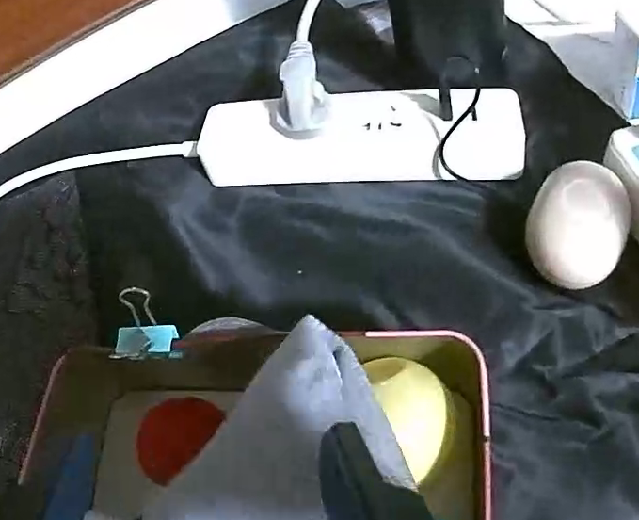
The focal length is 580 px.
Query: camera to the surface at 120,234 distance pls
[inches]
Result: 13.1 inches
Query: What's the distance from my viewpoint to the surface at 611,362, in inches?
Result: 9.4 inches
Query: Estimate the extra distance from the camera to the surface at 212,36 compared with the surface at 31,408. [inches]
Result: 6.1 inches
Query: Estimate the camera's range to the surface at 274,493. [inches]
Result: 6.1 inches
Query: How far off is the surface at 576,381 from whoever took this picture, in inches?
Result: 9.4 inches
Query: Find out if the surface at 341,359 is farther than 5 inches from the camera
Result: yes
Query: Distance of the surface at 274,493 relative to the surface at 212,36, in inches?
Result: 14.9 inches
